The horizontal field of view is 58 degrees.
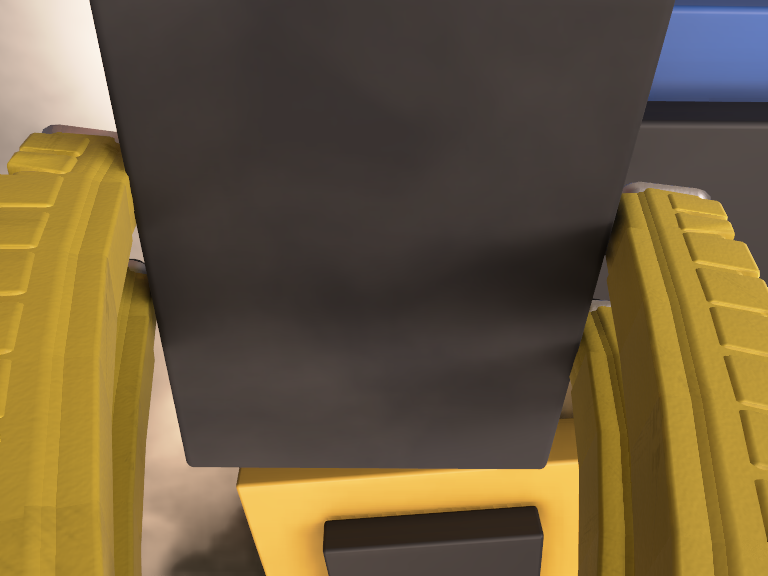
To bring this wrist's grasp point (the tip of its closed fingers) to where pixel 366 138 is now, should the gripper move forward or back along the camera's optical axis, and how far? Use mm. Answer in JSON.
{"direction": "back", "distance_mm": 29}

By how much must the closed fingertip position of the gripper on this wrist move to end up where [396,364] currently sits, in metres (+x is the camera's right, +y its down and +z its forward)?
(0.005, 0.024, 0.003)

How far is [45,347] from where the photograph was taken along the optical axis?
0.273ft

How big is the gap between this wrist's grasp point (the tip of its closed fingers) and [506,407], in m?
0.047

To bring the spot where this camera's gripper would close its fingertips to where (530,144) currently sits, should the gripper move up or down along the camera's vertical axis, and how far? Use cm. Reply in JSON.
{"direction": "up", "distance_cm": 1.8}

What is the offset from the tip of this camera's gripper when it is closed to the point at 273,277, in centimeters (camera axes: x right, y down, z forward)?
(-2.0, 0.5, -1.2)

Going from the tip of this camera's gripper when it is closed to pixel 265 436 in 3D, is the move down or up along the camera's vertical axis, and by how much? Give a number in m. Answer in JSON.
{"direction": "down", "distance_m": 0.042}

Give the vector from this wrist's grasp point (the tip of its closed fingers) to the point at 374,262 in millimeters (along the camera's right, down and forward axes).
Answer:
(0, 2, -14)

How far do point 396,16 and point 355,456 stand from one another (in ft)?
0.341

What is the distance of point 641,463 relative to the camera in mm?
91

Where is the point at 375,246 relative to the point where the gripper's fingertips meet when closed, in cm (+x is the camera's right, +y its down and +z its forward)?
(0.0, -0.1, -1.6)

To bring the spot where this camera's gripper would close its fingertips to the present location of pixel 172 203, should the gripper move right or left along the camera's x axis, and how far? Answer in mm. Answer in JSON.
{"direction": "left", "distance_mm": 36}

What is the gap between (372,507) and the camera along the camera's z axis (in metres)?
0.332

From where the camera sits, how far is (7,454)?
0.070 meters

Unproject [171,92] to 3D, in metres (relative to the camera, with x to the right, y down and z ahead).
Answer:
(-0.035, -0.032, 0.112)

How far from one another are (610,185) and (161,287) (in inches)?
3.44

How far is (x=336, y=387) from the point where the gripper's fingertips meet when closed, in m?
0.031

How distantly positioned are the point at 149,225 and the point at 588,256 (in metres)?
0.083

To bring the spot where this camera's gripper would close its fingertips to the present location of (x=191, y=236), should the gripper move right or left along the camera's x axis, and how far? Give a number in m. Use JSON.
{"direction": "left", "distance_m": 0.034}

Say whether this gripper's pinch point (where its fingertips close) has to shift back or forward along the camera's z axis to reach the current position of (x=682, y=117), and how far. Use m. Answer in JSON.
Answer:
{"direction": "forward", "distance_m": 0.055}
